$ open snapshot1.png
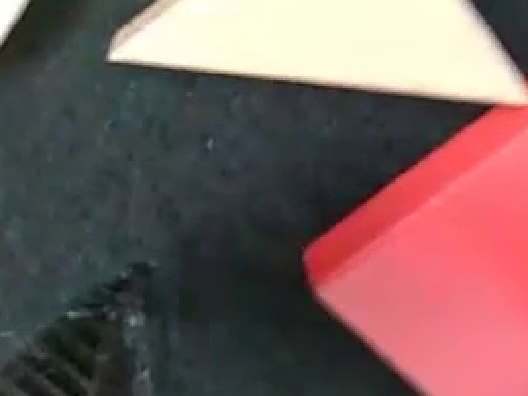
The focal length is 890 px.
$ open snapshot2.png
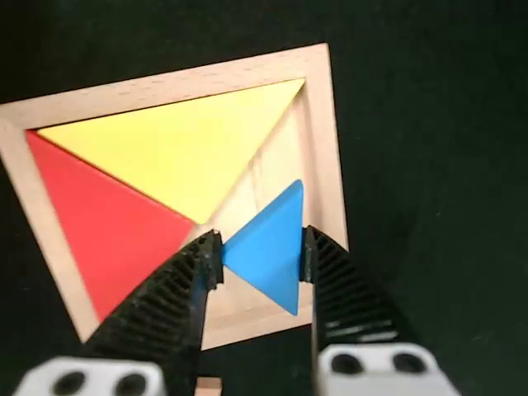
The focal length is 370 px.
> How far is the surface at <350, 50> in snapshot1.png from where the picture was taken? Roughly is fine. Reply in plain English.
The depth is 101 millimetres.
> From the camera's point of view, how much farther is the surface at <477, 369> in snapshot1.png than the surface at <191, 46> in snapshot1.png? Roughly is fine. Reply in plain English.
Something like 27 millimetres.
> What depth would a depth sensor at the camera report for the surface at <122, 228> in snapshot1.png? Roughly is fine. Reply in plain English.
121 millimetres or so.
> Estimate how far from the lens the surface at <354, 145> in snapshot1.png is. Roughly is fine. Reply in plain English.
Looks like 114 millimetres.
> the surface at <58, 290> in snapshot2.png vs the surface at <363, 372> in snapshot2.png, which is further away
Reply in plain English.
The surface at <58, 290> in snapshot2.png sits farther back.
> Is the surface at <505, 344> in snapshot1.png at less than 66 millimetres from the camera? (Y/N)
N
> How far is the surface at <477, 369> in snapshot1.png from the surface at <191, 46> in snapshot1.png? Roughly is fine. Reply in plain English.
Around 63 millimetres.
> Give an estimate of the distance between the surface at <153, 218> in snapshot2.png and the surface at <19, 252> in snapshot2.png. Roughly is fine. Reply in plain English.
Roughly 55 millimetres in a straight line.
